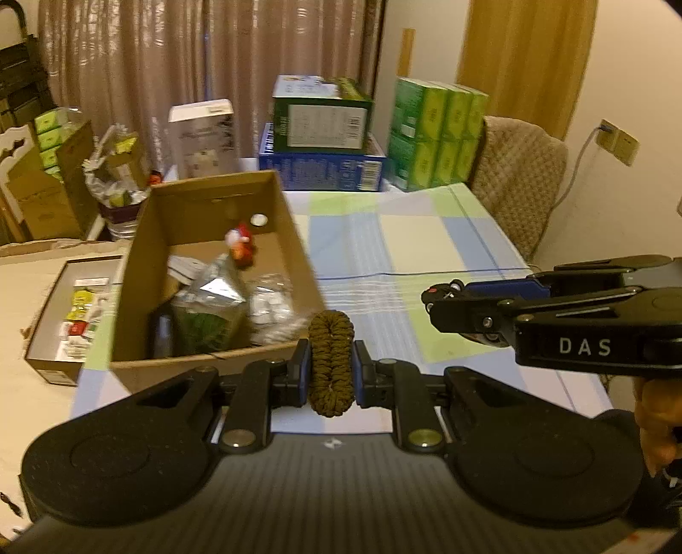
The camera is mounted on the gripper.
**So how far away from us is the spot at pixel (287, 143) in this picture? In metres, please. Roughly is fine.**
Approximately 0.62 metres

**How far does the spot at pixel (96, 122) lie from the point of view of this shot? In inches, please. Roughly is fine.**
Approximately 50 inches

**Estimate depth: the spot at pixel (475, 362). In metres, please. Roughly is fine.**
Approximately 0.41 metres

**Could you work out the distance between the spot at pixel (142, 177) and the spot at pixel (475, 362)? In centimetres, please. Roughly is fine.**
Approximately 124 centimetres

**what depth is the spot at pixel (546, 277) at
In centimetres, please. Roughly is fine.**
Approximately 16 centimetres

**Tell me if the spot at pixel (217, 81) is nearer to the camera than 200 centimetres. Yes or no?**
Yes

